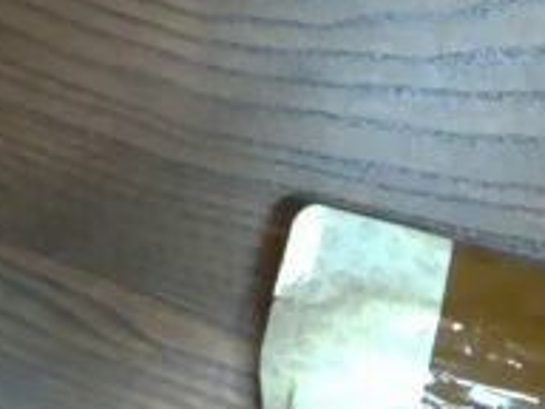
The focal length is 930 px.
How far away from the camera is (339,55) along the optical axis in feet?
0.884

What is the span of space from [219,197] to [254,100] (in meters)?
0.030

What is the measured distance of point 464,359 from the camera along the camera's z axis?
0.255 meters

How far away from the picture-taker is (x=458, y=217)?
28.0cm

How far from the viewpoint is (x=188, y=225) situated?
273mm

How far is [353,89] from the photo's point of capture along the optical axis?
27.1 cm

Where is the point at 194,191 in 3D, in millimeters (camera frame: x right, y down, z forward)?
(-24, -4, 271)

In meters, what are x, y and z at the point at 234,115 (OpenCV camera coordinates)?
(-0.012, -0.026, 0.269)

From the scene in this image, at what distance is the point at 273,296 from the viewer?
258mm

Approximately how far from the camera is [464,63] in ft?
0.897

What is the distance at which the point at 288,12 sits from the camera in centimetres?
26.6

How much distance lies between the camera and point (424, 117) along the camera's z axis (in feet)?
0.901

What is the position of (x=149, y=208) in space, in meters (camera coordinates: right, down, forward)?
(-0.037, 0.001, 0.271)

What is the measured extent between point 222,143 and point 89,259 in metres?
0.053

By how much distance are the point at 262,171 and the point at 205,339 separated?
5.3 centimetres
